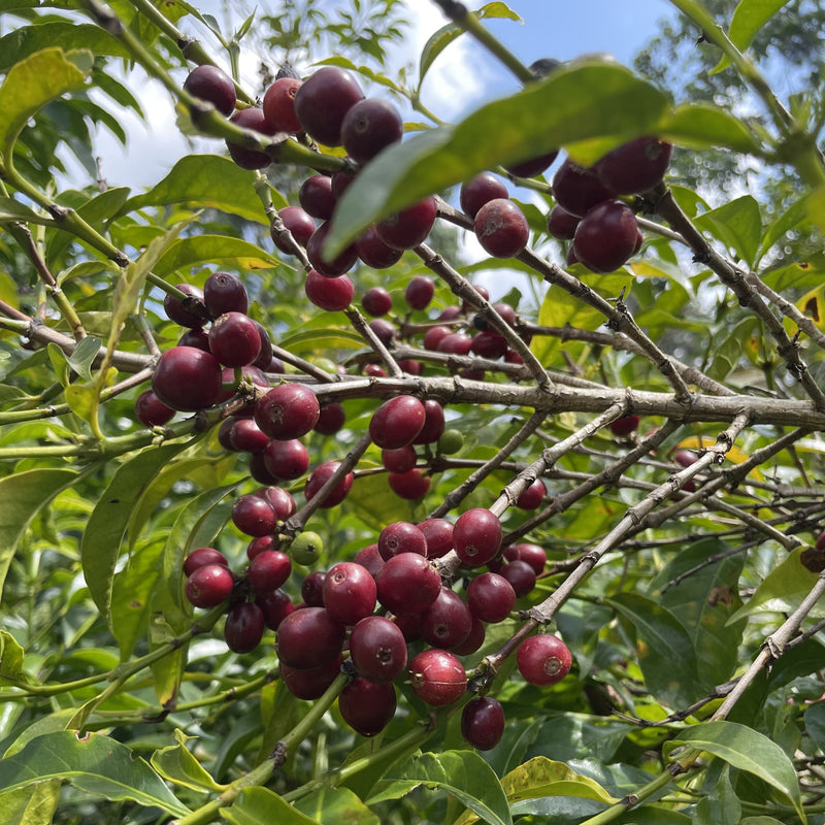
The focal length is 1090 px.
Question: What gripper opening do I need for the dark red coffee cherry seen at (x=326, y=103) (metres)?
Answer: 0.012 m

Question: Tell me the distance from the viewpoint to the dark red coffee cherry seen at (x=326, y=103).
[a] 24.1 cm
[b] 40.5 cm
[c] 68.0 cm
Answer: a

